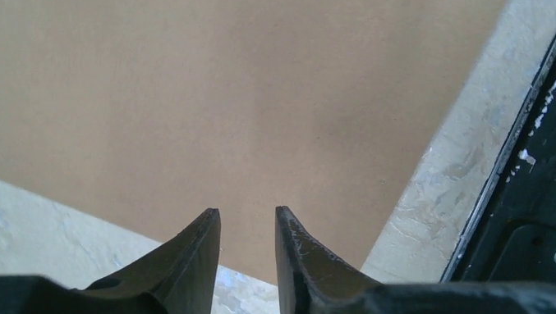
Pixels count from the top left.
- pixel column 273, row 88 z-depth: 8.7 inches
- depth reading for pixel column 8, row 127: 9.8 inches
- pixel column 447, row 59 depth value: 8.1 inches
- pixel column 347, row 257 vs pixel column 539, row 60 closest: Pixel column 539, row 60
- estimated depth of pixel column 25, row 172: 10.2 inches
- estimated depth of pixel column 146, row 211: 10.1 inches
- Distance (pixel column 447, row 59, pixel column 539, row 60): 2.0 inches
